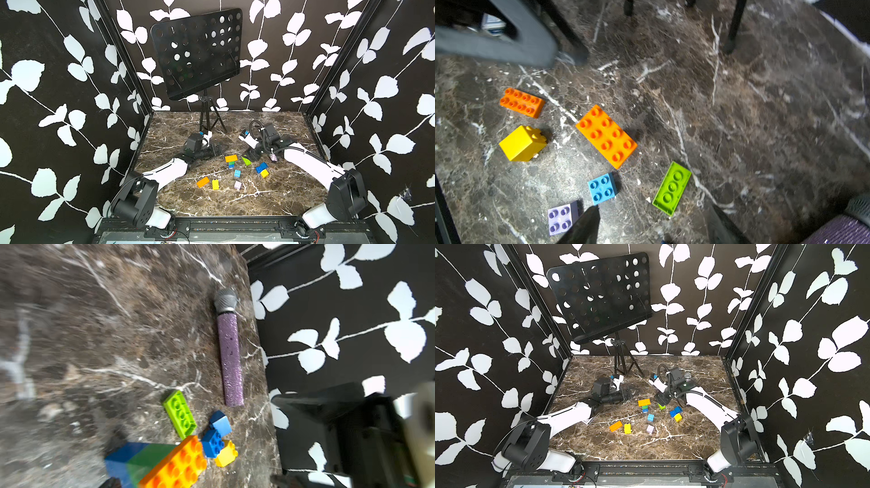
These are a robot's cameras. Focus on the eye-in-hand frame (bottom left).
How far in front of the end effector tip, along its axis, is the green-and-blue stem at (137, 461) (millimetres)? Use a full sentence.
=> The forward distance from the fingertips along the gripper's axis to the green-and-blue stem at (137, 461) is 57 mm.
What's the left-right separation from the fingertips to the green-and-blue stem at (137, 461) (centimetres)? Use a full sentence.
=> Centering the tool tip on the green-and-blue stem at (137, 461) calls for a sideways translation of 5.7 cm to the left.
